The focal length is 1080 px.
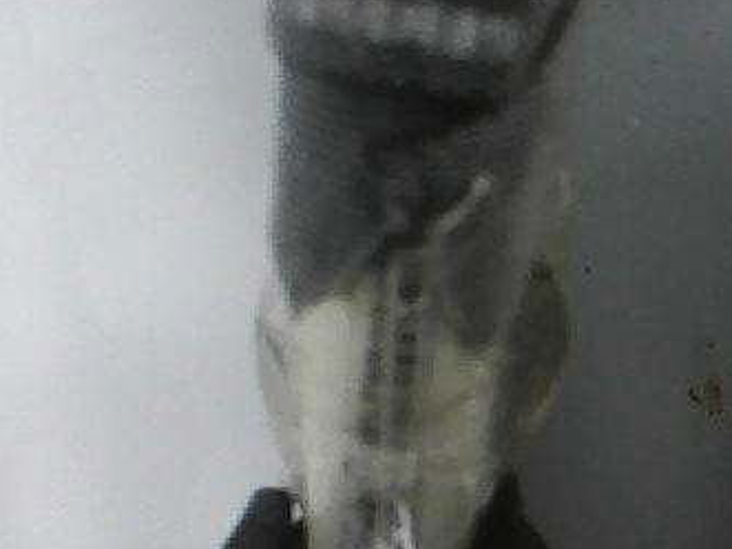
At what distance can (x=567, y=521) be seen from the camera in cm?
103.9

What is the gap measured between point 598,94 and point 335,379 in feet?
2.921

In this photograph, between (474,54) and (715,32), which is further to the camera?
(715,32)

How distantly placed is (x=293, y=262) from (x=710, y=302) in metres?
0.921

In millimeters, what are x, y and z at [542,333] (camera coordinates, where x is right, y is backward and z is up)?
(21, -128, -7)

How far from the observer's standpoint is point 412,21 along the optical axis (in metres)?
0.080

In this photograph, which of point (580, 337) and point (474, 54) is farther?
point (580, 337)

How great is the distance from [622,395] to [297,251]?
94.2 cm

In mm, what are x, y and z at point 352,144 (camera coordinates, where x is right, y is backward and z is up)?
(-1, -86, 10)

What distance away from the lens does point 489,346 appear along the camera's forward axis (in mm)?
97

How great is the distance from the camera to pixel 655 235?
96.4 centimetres

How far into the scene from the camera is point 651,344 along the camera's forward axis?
98.5 centimetres

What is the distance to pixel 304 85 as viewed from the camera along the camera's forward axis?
0.285ft

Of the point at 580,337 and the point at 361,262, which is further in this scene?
the point at 580,337

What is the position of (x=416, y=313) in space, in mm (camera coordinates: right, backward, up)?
(4, -93, -3)

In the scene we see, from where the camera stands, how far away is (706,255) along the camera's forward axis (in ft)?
3.142

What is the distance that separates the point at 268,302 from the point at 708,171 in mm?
884

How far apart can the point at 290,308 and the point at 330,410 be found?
11 mm

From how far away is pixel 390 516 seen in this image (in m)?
0.102

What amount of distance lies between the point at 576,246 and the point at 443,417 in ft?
2.962

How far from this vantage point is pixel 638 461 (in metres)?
1.011
